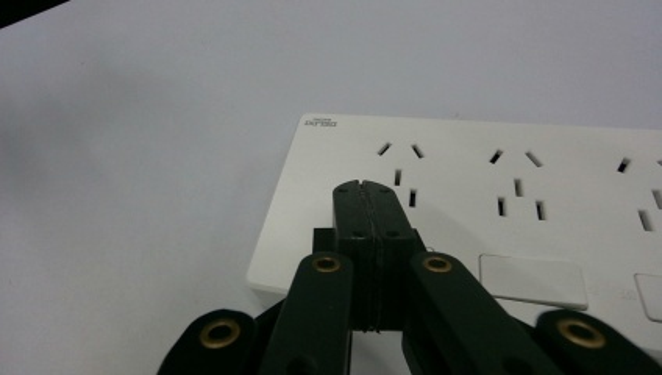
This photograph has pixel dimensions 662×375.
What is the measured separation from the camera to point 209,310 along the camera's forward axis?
0.137 m

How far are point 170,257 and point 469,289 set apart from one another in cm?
13.4

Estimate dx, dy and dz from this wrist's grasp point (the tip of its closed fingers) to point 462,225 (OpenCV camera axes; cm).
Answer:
(3.7, 0.7, 0.6)

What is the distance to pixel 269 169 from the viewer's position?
0.578ft

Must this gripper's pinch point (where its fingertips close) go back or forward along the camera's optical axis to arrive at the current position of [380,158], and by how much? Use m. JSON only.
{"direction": "forward", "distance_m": 0.028}

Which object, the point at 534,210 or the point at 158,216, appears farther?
the point at 158,216

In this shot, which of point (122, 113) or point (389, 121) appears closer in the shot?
point (389, 121)

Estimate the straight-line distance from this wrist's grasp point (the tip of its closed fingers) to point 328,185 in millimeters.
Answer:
26

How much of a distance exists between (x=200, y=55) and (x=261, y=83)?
6.6 centimetres

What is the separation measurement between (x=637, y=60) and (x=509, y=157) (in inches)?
5.09

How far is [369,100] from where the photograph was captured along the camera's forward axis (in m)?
0.197

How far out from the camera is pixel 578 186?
121 millimetres

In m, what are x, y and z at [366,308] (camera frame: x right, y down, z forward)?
(0.008, 0.028, 0.077)

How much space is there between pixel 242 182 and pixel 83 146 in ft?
0.374

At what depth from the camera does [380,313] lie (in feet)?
0.254

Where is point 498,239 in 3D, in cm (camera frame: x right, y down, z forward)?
(5.6, 1.8, 11.3)

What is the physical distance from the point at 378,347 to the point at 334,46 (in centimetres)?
19.6

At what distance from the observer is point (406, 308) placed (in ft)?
0.241

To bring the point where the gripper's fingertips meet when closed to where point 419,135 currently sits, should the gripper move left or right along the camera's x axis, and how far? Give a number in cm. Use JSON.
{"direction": "right", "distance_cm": 2.9}

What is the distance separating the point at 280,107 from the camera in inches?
8.03

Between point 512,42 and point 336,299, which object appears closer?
point 336,299

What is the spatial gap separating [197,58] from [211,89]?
0.139 feet

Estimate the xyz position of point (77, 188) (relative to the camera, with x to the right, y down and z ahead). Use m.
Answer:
(-0.141, 0.001, 0.187)

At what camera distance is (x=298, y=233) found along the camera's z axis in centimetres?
12.5

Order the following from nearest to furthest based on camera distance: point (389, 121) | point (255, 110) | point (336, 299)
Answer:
point (336, 299), point (389, 121), point (255, 110)

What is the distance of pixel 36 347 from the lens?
0.137 meters

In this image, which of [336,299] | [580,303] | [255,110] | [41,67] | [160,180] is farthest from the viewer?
[41,67]
